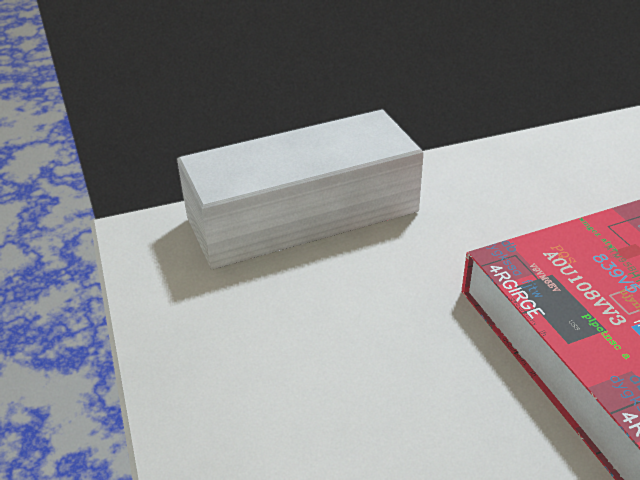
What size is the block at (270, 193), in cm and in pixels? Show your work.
True size ≈ 10.2 cm
Edge pixels: (187, 215), (422, 156)
Size in the image = √((422 - 187)² + (215 - 156)²) = 242 px
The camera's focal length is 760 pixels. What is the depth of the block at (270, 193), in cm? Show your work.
Distance = focal length × true size / size in the image = 760 × 10.2 / 242 = 32.0 cm
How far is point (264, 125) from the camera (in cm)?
62.3
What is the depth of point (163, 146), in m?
0.605
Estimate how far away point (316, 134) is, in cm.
32.8
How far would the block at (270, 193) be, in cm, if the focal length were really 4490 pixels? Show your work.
Distance = focal length × true size / size in the image = 4490 × 10.2 / 242 = 189.2 cm
